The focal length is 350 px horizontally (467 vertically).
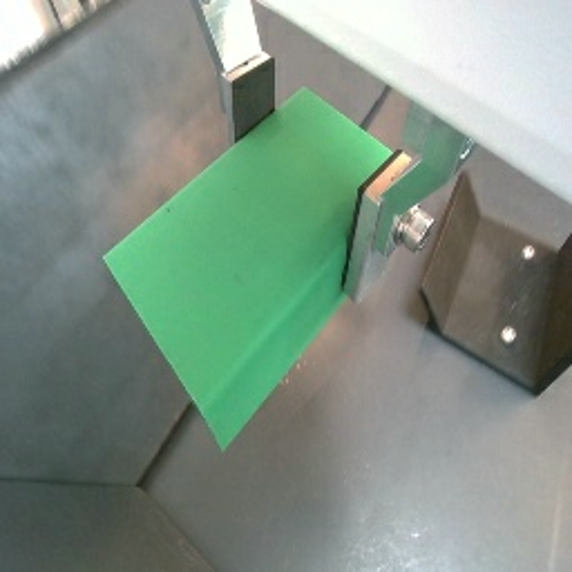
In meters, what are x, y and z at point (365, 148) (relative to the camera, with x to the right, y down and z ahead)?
(0.037, -0.045, 0.151)

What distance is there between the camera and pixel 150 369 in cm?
25.5

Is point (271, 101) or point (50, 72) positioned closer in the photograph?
point (271, 101)

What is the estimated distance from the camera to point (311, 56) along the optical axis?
37.4 cm

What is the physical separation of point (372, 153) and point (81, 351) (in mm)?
204

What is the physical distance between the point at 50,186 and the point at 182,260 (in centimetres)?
16.0

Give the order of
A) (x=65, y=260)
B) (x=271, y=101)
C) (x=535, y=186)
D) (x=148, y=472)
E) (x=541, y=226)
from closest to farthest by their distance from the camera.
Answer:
(x=271, y=101) < (x=65, y=260) < (x=148, y=472) < (x=541, y=226) < (x=535, y=186)

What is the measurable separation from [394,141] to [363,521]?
31.0 centimetres

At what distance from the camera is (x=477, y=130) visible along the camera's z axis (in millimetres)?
64

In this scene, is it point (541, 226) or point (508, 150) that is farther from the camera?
point (541, 226)

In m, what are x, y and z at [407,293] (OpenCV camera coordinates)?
(0.116, 0.004, 0.315)

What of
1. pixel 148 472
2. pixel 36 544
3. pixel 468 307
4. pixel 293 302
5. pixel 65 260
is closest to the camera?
pixel 293 302

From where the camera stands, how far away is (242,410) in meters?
0.128

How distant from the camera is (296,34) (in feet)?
1.195

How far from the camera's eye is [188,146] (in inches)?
11.26

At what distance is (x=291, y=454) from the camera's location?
25.8 cm

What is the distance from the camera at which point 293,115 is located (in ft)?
0.530

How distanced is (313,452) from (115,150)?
0.725 ft

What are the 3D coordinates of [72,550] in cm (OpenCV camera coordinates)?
(-11.3, 10.8, 18.9)

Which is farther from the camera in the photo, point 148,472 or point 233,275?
point 148,472

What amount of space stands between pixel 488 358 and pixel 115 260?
275 mm

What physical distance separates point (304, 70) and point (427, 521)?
32.8 centimetres

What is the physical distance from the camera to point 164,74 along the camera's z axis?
280 mm
